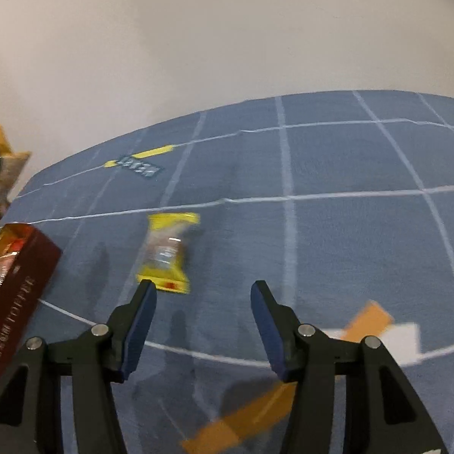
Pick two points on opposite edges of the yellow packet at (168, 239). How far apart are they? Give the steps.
Physical size ≈ 6.1 cm
Edges: (161, 289), (173, 212)
Apparent size = √((173 − 161)² + (289 − 212)²) = 78 px
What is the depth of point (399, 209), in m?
0.131
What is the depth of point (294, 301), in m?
0.126
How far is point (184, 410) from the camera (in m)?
0.102
